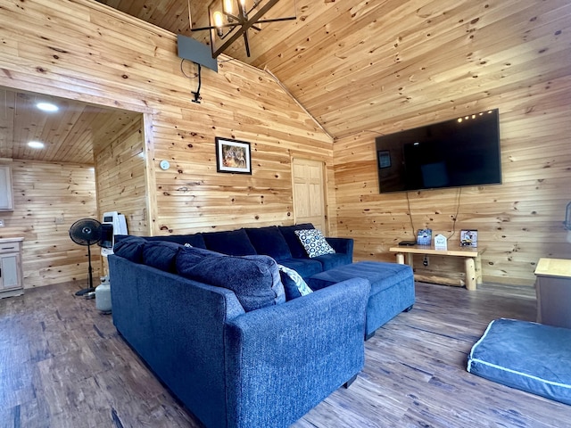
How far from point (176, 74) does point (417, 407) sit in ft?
12.2

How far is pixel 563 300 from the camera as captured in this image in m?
2.06

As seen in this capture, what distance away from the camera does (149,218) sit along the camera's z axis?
9.62 ft

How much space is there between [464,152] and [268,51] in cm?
292

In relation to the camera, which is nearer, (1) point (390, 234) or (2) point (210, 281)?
(2) point (210, 281)

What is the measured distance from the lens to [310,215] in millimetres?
4793

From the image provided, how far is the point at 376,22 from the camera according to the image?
298 cm

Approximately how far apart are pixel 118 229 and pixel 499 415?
3.90 metres

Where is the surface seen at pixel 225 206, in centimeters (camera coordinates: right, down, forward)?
(-78, -10, 357)

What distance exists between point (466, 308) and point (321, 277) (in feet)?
5.19

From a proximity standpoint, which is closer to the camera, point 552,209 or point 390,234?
point 552,209

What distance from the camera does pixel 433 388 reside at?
1.59m

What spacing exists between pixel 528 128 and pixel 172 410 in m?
4.38

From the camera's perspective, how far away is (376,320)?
216cm

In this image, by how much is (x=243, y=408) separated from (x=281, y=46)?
153 inches

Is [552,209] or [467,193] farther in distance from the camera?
[467,193]

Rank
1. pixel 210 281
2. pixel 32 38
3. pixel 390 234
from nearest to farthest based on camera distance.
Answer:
1. pixel 210 281
2. pixel 32 38
3. pixel 390 234

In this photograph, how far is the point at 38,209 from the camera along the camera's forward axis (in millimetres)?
4973

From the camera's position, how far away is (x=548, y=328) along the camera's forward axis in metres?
2.06

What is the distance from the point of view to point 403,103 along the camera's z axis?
154 inches

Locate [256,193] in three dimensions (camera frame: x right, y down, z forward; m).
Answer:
(-0.42, -0.29, 3.94)

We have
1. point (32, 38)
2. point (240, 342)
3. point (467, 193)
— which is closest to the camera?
point (240, 342)

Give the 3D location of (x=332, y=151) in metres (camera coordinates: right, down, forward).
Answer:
(0.88, -1.18, 5.16)
